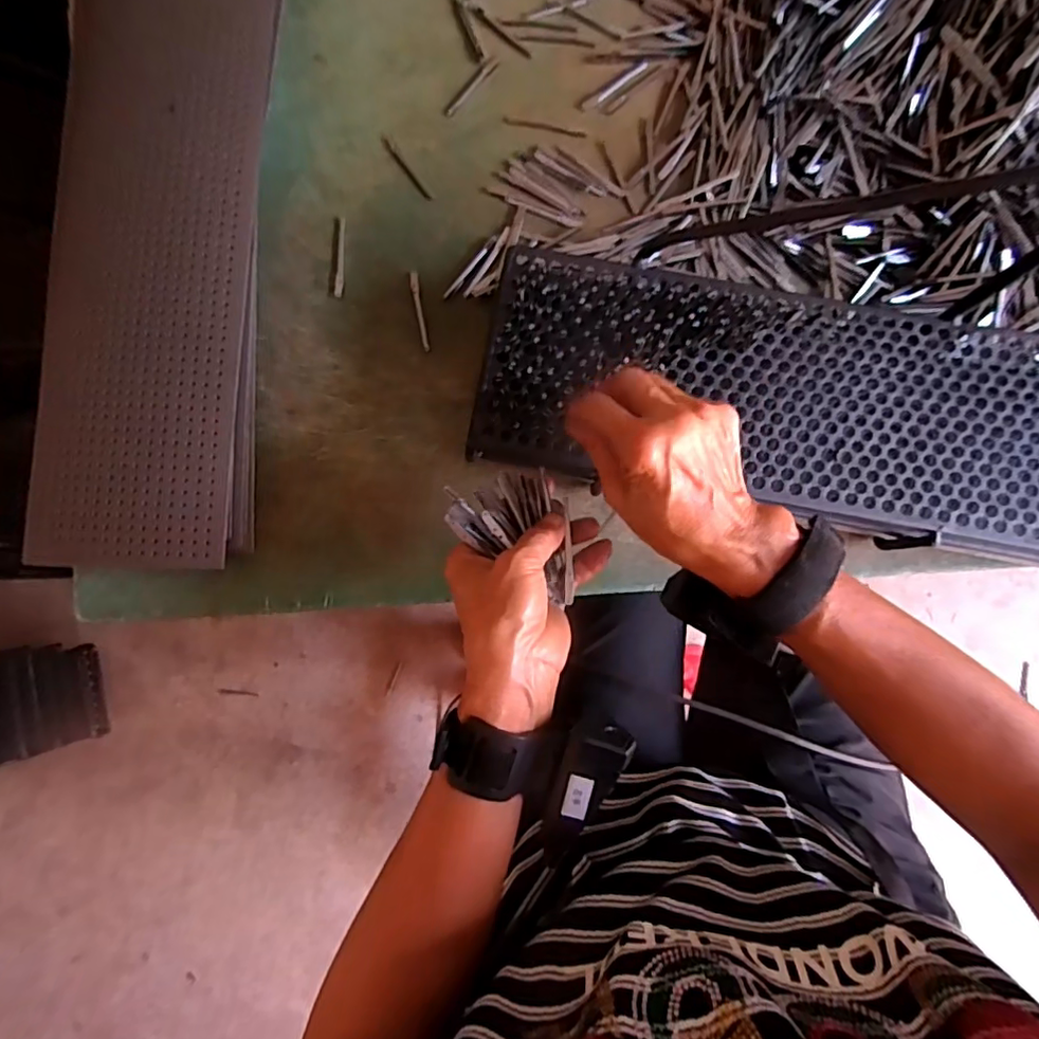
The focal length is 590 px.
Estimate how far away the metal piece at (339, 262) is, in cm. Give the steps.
Edges: (341, 217), (338, 298)
Physical size ~ 6.6 cm
Apparent size = sqrt((341 - 338)**2 + (298 - 217)**2) = 81 px
Distance from the camera = focal length * physical size / apparent size = 590 * 6.6 / 81 = 48.1 cm
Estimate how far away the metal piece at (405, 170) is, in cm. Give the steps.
Edges: (382, 136), (430, 201)
Physical size ~ 6.7 cm
Apparent size = sqrt((430 - 382)**2 + (201 - 136)**2) = 81 px
Distance from the camera = focal length * physical size / apparent size = 590 * 6.7 / 81 = 48.8 cm
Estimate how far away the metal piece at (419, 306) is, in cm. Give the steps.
Edges: (412, 270), (425, 352)
Physical size ~ 6.6 cm
Apparent size = sqrt((425 - 412)**2 + (352 - 270)**2) = 83 px
Distance from the camera = focal length * physical size / apparent size = 590 * 6.6 / 83 = 46.9 cm
